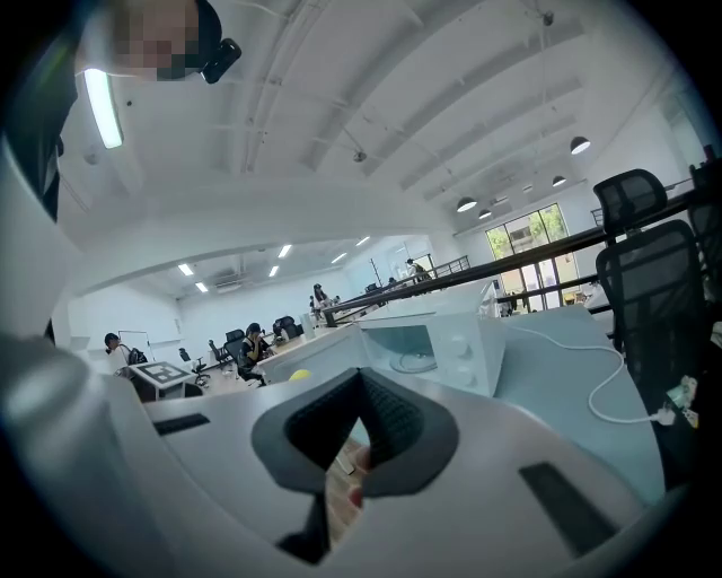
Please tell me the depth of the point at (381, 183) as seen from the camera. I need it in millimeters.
About 4168 mm from the camera.

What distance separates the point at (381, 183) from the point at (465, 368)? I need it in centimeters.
Approximately 485.4 cm.

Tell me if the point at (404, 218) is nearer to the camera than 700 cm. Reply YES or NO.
YES

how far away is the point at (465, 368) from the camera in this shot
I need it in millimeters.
Close to 316 mm.

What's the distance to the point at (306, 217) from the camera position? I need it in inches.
It's 105.5 in away.

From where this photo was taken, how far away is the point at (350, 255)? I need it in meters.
Approximately 5.472 m.

